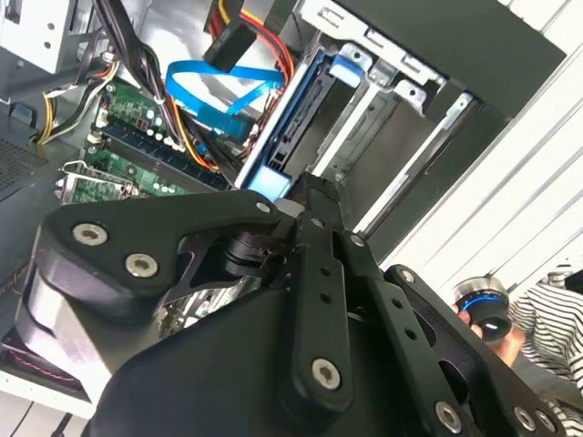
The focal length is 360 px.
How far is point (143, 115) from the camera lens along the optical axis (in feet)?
1.146

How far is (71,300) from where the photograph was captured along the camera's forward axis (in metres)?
0.066

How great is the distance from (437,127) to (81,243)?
178 mm

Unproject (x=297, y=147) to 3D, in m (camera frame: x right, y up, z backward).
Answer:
(0.005, 0.041, -0.217)

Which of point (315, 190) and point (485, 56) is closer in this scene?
point (315, 190)

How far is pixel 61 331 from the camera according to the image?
6.8cm

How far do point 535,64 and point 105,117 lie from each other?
0.343 m

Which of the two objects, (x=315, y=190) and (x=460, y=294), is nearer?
(x=315, y=190)

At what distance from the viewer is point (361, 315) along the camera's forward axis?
0.098 metres

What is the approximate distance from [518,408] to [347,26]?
6.32 inches

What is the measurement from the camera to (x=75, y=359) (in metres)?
0.068

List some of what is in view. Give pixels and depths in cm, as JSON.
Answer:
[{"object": "disk", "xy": [305, 109], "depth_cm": 20.6}]

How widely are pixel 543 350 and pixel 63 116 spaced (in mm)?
910

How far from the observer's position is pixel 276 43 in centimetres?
23.4

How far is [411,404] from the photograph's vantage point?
67 millimetres

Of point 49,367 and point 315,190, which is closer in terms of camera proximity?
point 315,190

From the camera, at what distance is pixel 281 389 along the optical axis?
2.46 inches

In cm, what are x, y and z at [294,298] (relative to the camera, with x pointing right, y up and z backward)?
(0.1, -1.8, -8.0)
